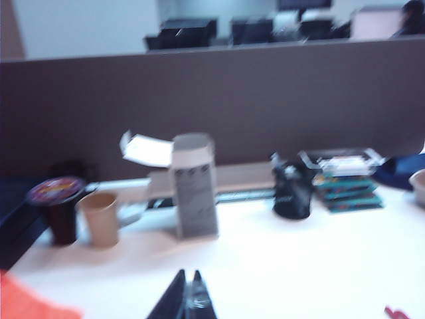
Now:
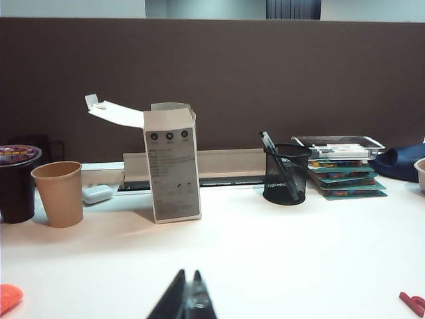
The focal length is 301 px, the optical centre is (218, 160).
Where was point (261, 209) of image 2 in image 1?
[272, 224]
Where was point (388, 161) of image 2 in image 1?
[389, 171]
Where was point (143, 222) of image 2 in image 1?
[170, 241]
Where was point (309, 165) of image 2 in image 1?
[314, 182]
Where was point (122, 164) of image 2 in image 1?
[149, 180]
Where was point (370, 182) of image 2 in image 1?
[369, 195]
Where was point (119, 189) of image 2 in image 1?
[147, 207]
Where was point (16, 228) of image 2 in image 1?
[67, 252]
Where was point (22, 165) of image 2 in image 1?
[69, 200]
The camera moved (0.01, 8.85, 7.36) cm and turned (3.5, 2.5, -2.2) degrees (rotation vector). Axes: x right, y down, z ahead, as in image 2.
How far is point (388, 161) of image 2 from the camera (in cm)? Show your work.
Same point in image 1: (389, 171)
Lens distortion: small
With the camera's turn undone = (389, 171) rotated by (-3.5, -2.5, 2.2) degrees = (372, 195)
Shift in y = 195 - 161 = 34 px
Pixels from centre = 195 - 160 = 35 px
Depth = (focal length · move down - pixels from centre · move ahead) / shift = (301 · 8.85 - 35 · 7.36) / 34 = (2663.85 - 257.6) / 34 = 2406.25 / 34 = 70.8 cm
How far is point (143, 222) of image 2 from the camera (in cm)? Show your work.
Same point in image 1: (170, 241)
Lens distortion: small
With the camera's turn undone = (170, 241) rotated by (-3.5, -2.5, 2.2) degrees = (152, 260)
Shift in y = 260 - 222 = 38 px
Pixels from centre = 260 - 160 = 100 px
Depth = (focal length · move down - pixels from centre · move ahead) / shift = (301 · 8.85 - 100 · 7.36) / 38 = (2663.85 - 736) / 38 = 1927.85 / 38 = 50.7 cm
